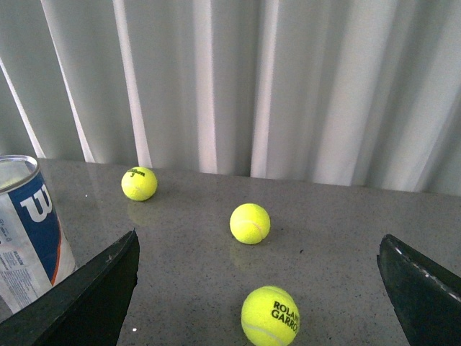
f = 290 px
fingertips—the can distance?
23.3 cm

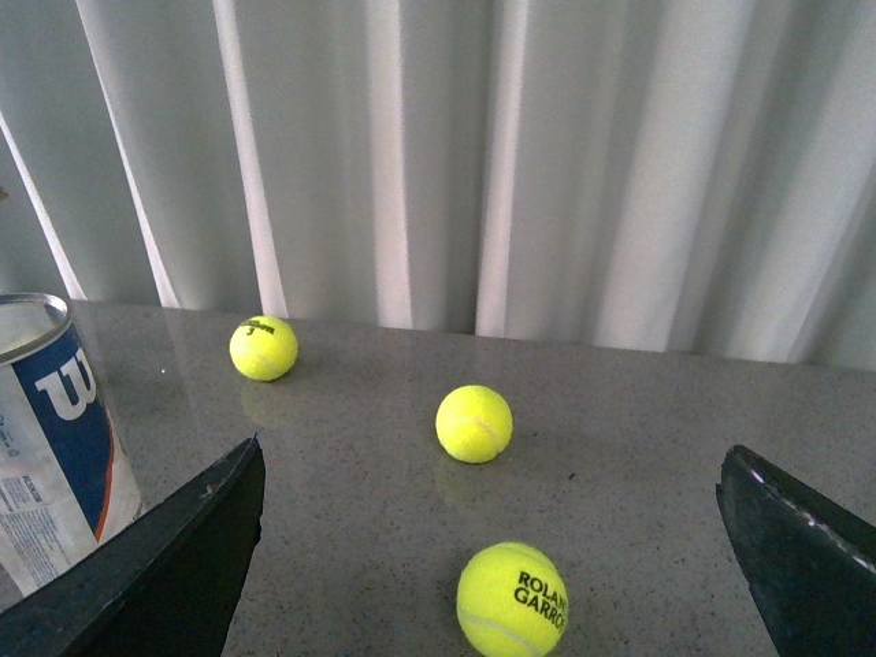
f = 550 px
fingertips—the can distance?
24.5 cm

